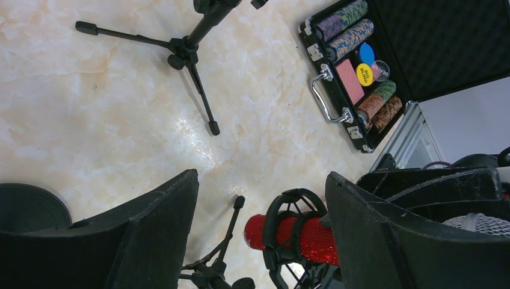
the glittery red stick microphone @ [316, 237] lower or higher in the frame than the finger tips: Lower.
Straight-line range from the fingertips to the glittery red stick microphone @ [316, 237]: 104 millimeters.
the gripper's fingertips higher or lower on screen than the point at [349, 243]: Higher.
